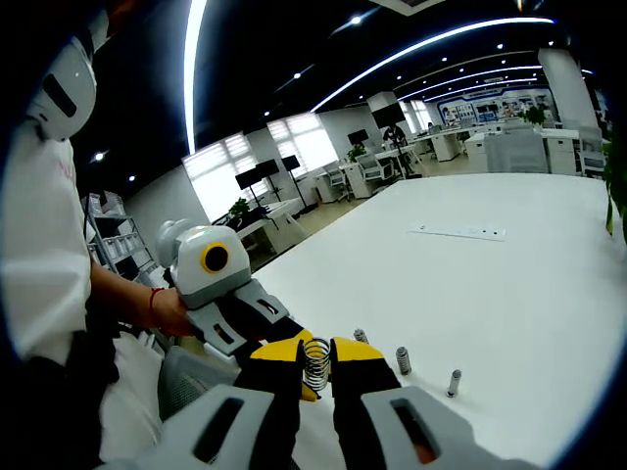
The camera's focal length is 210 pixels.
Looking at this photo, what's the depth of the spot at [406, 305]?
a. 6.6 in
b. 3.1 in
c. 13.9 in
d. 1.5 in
c. 13.9 in
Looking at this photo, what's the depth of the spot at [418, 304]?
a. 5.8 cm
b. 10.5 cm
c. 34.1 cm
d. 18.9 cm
c. 34.1 cm
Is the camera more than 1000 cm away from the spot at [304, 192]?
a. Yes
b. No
b. No
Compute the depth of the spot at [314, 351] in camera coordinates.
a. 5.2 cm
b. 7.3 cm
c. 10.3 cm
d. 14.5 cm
c. 10.3 cm
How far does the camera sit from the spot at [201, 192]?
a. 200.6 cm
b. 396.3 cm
b. 396.3 cm
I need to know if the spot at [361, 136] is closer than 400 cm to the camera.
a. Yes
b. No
b. No
